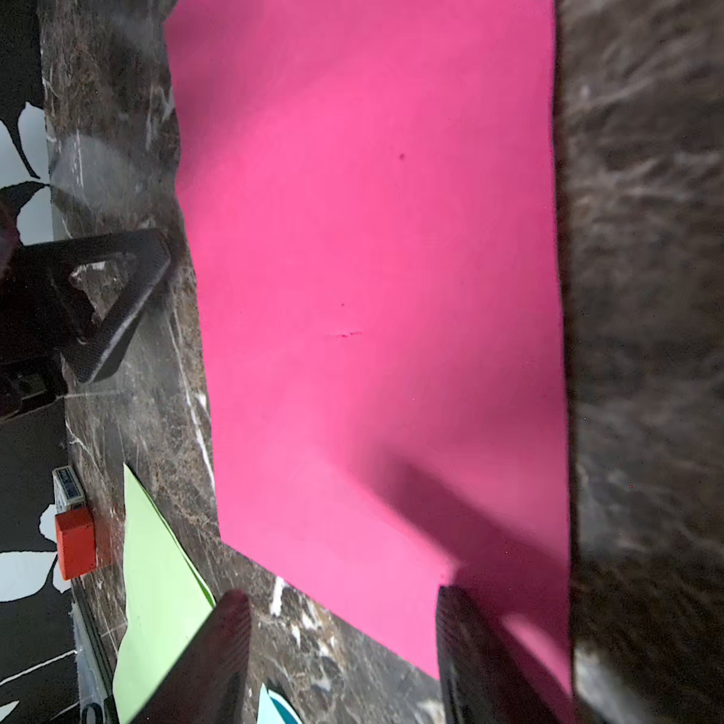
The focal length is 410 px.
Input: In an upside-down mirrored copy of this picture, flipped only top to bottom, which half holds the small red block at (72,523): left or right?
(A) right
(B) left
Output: B
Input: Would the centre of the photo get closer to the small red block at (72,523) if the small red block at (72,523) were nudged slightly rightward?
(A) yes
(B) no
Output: A
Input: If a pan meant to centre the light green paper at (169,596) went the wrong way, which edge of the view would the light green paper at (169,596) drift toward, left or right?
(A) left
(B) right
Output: A
